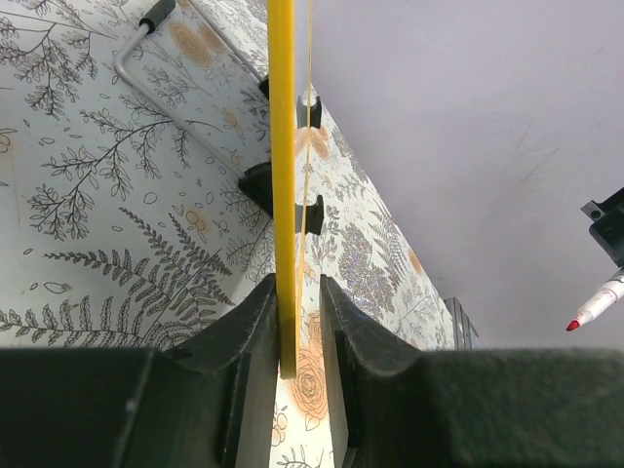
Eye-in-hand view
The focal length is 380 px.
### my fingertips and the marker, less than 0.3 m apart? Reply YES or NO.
YES

